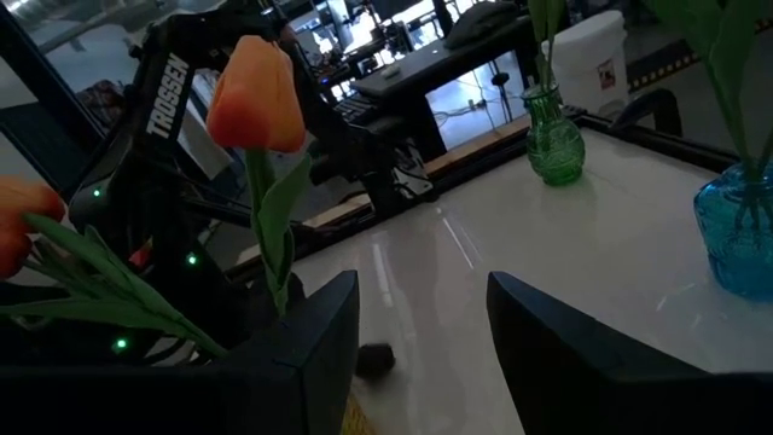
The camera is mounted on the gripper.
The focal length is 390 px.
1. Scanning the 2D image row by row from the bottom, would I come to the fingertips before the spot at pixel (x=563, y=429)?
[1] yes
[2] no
[2]
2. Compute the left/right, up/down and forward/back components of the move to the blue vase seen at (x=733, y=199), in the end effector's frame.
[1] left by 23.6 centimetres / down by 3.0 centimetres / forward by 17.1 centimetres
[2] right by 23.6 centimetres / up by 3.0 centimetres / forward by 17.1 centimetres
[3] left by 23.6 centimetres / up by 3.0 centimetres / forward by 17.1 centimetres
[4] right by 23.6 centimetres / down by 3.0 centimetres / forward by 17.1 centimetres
[4]
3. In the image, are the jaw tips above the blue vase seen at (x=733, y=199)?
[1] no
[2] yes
[1]
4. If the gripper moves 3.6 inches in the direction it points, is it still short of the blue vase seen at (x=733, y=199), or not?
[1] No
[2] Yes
[2]
